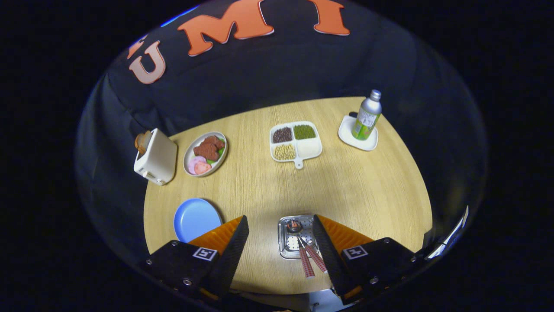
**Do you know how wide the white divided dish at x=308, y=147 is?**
16.2 centimeters

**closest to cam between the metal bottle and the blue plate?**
the metal bottle

